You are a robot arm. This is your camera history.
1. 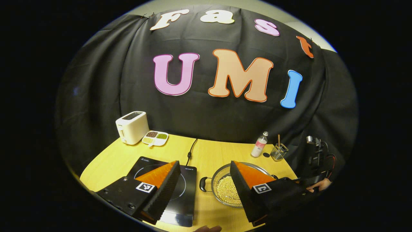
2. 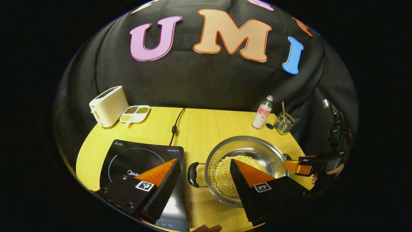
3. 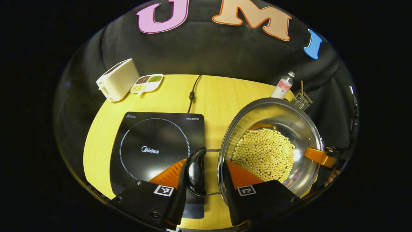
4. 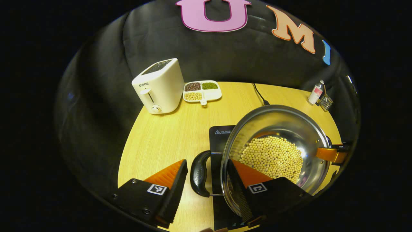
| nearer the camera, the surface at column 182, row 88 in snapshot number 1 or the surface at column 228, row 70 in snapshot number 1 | The surface at column 228, row 70 in snapshot number 1. |
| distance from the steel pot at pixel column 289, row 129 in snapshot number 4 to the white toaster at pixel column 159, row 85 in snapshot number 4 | 0.345 m. |
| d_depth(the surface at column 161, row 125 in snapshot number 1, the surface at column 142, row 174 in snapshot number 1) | 0.391 m. |
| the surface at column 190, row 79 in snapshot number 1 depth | 0.525 m. |
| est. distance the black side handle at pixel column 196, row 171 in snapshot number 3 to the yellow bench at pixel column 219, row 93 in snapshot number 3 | 0.365 m. |
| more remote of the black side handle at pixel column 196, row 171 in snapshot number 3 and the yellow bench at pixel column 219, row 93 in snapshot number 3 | The yellow bench. |
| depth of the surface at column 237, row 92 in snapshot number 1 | 0.528 m. |
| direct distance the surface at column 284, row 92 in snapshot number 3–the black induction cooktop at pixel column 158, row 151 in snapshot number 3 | 0.507 m. |
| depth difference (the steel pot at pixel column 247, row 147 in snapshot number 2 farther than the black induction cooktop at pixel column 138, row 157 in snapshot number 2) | 0.101 m. |
